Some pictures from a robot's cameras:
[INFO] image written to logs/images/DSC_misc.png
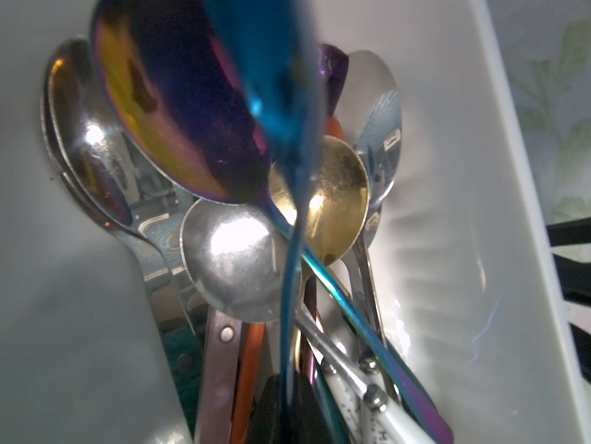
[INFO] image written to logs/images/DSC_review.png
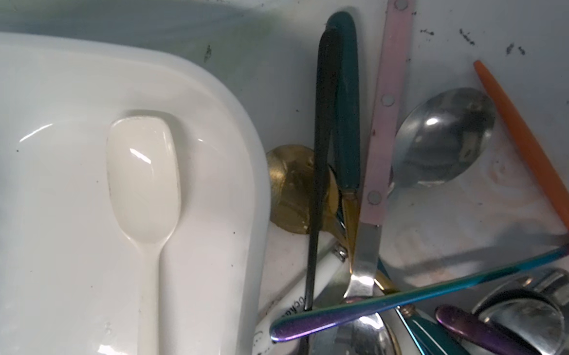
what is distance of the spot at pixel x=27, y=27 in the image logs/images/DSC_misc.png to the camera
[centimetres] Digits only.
9
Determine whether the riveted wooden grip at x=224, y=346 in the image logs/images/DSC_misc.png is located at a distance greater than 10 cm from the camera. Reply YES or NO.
NO
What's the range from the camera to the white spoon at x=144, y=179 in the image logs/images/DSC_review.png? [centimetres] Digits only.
17
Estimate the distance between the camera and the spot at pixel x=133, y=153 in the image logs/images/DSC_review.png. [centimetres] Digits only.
16
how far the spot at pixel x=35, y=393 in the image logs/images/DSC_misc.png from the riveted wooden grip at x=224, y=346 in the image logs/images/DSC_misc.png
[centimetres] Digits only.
8
